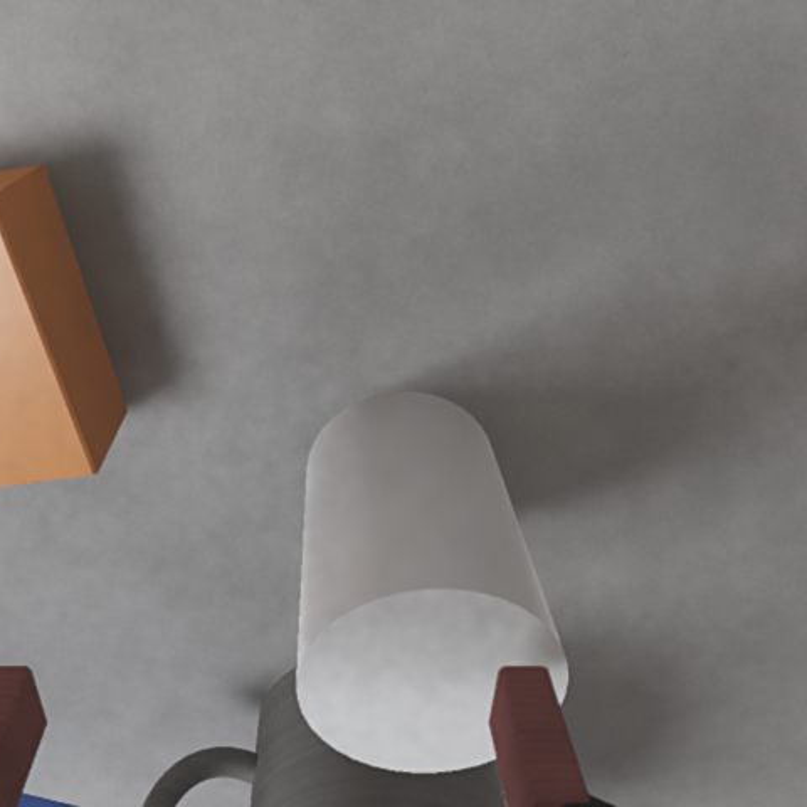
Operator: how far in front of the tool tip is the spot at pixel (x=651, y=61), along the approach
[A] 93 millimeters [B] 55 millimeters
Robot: [A]
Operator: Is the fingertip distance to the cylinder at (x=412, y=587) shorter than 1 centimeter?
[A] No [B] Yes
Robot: [A]
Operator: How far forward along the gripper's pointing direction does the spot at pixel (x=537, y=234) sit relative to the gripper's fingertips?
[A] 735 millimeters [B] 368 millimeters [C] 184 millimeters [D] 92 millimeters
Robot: [D]
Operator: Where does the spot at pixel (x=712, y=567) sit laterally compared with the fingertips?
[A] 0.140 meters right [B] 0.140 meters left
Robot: [A]
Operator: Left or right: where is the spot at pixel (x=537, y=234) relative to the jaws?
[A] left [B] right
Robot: [B]
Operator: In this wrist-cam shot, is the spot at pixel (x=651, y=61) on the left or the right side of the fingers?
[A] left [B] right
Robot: [B]
